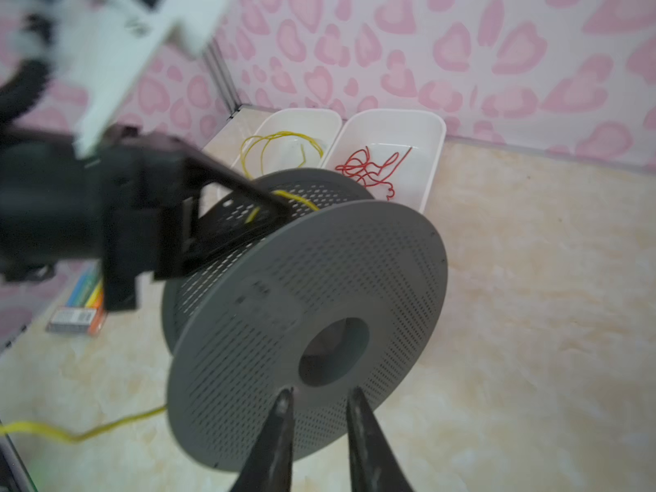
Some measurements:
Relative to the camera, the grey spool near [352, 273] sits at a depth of 15.6 cm.
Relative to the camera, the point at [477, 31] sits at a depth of 40.6 cm.
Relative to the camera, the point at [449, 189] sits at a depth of 44.9 cm.
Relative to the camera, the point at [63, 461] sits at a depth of 32.8 cm.
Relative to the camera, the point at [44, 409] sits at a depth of 36.7 cm.
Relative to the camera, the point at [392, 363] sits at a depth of 22.2 cm.
